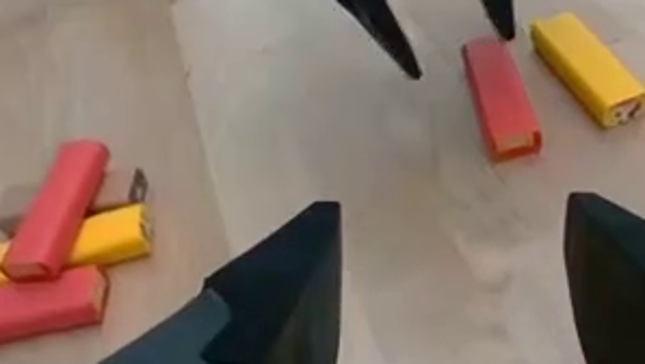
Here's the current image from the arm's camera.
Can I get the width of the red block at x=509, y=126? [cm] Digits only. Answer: 2.5
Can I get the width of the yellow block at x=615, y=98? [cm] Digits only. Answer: 2.6
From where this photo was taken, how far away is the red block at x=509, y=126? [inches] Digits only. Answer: 12.7
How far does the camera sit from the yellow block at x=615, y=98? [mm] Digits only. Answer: 316
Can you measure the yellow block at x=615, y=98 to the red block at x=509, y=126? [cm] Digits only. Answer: 4.9
